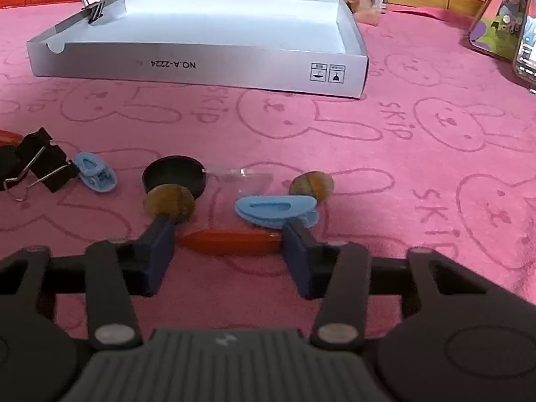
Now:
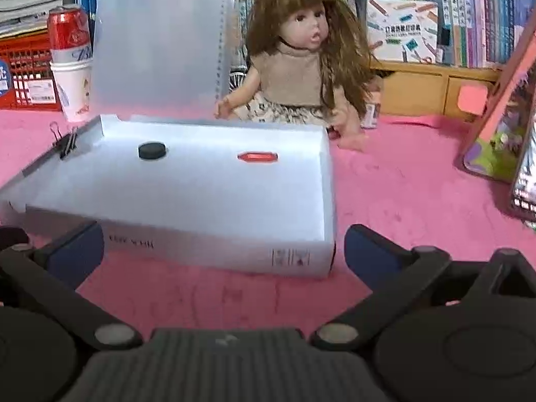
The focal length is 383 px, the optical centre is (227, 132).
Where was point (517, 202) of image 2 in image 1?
[522, 68]
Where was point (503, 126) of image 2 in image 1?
[504, 9]
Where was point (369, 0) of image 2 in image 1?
out of view
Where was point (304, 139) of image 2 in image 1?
[322, 9]
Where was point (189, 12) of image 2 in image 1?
out of view
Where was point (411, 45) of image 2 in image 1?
out of view
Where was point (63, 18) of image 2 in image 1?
out of view
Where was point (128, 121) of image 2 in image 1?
out of view
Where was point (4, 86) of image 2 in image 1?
out of view
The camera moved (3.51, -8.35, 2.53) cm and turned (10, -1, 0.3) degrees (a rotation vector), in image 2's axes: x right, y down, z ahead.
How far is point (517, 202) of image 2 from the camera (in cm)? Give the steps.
Same point in image 1: (522, 68)
Lens distortion: too large to triangulate
Estimated depth ≈ 29.0 cm
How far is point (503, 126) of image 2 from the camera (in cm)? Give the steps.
Same point in image 1: (504, 9)
Lens distortion: too large to triangulate
Estimated depth ≈ 34.9 cm
